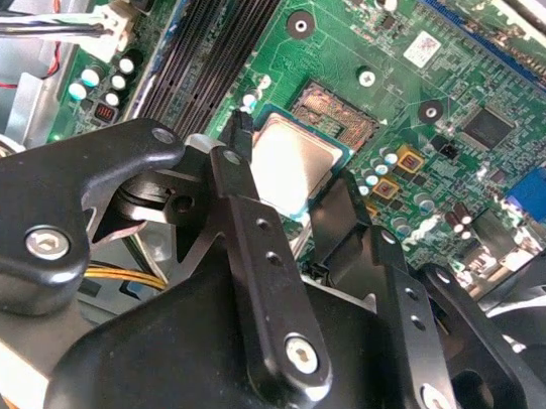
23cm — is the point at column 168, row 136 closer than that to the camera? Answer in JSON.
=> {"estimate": true}
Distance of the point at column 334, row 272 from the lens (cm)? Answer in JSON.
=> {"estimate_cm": 13}
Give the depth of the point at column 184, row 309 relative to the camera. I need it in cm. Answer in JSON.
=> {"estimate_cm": 7}
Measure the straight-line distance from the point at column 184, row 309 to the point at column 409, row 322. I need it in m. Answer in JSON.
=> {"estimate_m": 0.05}
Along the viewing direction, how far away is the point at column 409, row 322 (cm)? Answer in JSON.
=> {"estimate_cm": 9}
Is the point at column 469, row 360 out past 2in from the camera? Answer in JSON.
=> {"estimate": true}
